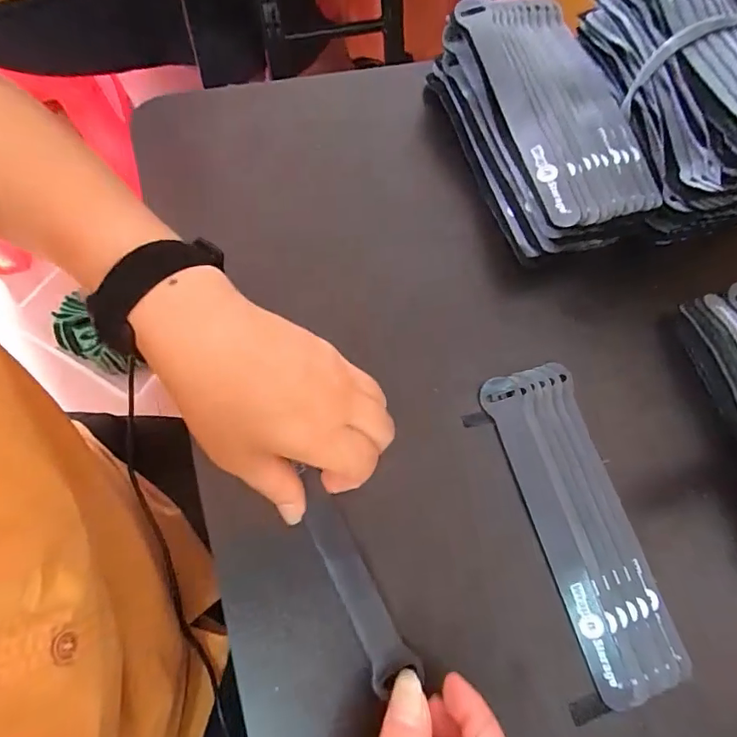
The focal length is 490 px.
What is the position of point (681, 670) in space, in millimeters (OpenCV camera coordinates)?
(187, 180, 295)

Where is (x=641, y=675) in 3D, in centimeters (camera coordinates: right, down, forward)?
(16.0, 18.0, 29.0)

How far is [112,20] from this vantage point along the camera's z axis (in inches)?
23.98

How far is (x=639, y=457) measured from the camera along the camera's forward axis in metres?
0.371

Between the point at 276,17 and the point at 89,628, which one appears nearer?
the point at 89,628

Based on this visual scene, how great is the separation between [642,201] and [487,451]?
20.3 cm

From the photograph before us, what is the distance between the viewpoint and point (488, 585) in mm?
303

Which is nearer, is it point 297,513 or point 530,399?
point 297,513

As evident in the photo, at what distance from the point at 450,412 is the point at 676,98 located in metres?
0.268

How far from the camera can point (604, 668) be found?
0.953ft

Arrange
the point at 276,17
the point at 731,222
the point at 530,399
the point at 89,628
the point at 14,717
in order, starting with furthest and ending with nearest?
the point at 276,17 > the point at 731,222 > the point at 530,399 > the point at 89,628 > the point at 14,717

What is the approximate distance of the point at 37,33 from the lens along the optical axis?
0.642 metres

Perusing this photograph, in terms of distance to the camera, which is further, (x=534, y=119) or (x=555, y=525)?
(x=534, y=119)

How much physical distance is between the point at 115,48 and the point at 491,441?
724 millimetres

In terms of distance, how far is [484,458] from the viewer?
33.0 centimetres

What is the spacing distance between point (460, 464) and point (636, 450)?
0.148 meters

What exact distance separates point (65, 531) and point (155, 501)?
0.484 ft

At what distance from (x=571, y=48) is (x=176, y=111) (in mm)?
313

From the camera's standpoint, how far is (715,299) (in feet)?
1.131

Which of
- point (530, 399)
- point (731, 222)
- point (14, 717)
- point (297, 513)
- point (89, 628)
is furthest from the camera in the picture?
point (731, 222)

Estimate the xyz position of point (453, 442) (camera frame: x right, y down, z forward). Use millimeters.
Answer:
(58, 50, 334)

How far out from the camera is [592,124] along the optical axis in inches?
13.63

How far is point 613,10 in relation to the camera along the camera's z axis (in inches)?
14.30
